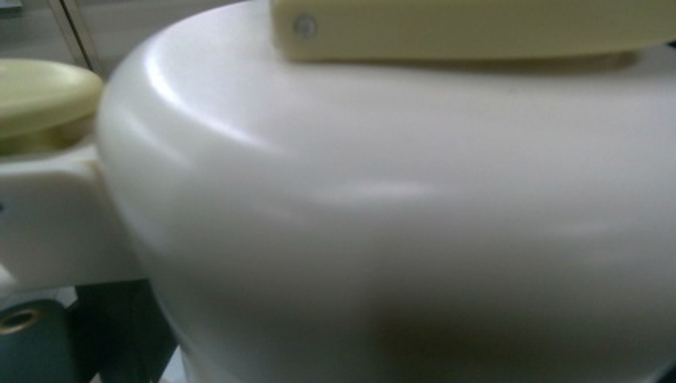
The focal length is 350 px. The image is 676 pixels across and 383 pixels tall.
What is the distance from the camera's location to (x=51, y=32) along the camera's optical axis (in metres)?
1.000

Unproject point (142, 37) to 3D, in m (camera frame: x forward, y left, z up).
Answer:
(1.161, 0.657, 0.520)

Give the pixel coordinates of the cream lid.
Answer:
(455,29)

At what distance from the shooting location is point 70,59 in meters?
1.059

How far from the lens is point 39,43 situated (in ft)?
3.256

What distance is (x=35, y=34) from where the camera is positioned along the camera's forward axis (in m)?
0.977

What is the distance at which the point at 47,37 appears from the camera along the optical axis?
39.26 inches

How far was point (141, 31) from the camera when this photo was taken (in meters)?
1.149

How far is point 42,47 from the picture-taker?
100.0 cm

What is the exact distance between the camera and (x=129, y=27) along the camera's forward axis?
1123mm
